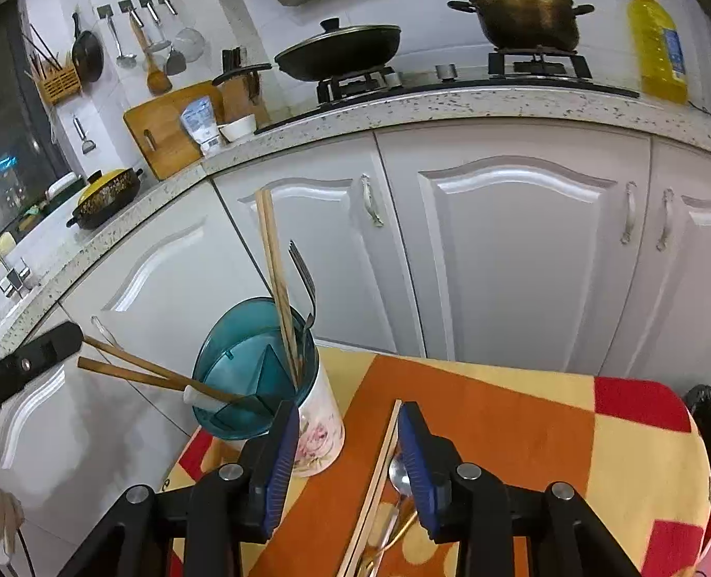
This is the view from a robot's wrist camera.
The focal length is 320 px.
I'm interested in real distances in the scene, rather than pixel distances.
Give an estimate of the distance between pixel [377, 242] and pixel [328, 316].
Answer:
12.9 in
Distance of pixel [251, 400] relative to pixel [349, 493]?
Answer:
5.0 in
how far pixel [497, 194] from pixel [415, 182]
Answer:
5.5 in
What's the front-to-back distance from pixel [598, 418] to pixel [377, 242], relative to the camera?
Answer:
16.3 in
